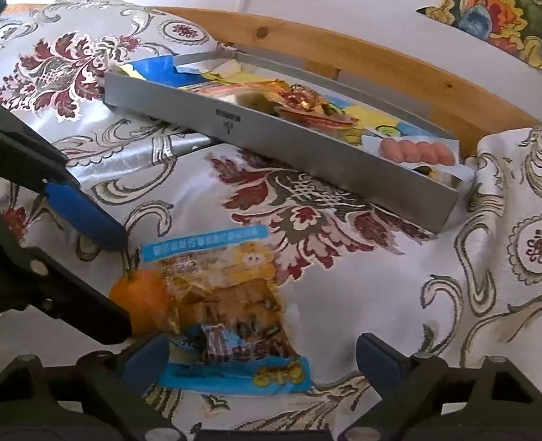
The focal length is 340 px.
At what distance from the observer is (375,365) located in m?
0.116

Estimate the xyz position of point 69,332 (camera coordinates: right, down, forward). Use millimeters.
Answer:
(-101, 54, 142)

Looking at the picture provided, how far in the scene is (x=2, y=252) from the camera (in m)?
0.082

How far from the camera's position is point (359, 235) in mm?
201

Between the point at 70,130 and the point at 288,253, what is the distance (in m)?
0.274

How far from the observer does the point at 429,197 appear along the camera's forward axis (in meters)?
0.218

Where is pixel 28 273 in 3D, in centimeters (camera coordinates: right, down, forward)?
(-7.7, 1.5, 8.7)

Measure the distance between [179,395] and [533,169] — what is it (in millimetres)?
336

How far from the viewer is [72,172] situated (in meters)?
0.210

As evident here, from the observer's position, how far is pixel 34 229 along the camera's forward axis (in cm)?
19.9

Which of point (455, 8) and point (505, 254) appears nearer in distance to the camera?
point (505, 254)

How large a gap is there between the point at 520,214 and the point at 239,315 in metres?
0.234

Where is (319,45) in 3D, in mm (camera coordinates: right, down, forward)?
(71, -257, 450)

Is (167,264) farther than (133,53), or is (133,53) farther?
(133,53)

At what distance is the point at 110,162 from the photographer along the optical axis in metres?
0.232

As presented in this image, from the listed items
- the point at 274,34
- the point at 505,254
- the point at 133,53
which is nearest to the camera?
the point at 505,254

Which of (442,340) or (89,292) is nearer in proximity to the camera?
(89,292)

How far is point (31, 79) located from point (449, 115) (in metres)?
0.529

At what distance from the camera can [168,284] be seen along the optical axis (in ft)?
0.535

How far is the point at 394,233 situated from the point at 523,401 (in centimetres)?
15.7

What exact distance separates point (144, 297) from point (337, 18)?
1.720 feet

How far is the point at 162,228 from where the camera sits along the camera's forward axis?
20.5 cm

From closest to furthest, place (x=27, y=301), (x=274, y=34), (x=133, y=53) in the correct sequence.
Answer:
1. (x=27, y=301)
2. (x=133, y=53)
3. (x=274, y=34)
